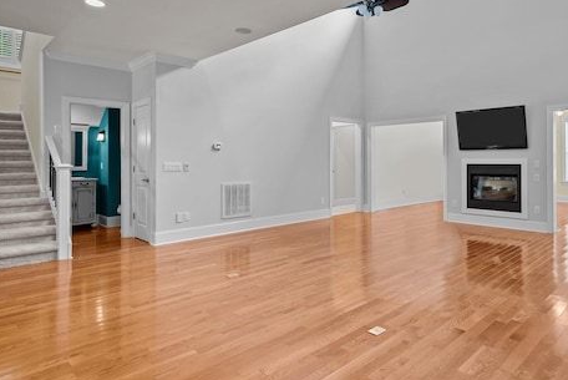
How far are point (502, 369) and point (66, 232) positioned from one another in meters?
4.96

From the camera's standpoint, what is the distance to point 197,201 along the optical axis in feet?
20.4

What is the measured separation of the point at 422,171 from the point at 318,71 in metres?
4.56

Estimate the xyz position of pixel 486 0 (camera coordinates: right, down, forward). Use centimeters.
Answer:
(360, -337, 620)

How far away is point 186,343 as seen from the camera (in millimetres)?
2727

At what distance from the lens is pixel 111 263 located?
495cm

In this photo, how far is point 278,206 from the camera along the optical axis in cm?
720

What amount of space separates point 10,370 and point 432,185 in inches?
398

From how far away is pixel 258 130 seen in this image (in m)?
6.86

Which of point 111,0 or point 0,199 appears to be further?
point 0,199

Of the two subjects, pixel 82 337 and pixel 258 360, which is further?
pixel 82 337

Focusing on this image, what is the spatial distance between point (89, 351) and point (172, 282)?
1413mm

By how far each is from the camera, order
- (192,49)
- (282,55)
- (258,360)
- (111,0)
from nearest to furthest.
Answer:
(258,360) → (111,0) → (192,49) → (282,55)

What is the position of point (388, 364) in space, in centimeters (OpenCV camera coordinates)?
(62, 102, 227)

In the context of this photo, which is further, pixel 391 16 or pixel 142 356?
pixel 391 16

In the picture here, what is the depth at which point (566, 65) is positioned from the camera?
17.6ft

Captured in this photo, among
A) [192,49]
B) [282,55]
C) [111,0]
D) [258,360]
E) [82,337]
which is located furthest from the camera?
[282,55]

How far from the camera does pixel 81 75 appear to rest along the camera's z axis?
20.0ft

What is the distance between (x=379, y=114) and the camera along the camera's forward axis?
26.9ft

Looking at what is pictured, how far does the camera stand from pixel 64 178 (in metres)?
5.20

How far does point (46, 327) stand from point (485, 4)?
750cm

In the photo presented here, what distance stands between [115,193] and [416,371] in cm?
685

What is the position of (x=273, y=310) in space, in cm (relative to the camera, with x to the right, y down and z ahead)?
(-7, 97, 320)
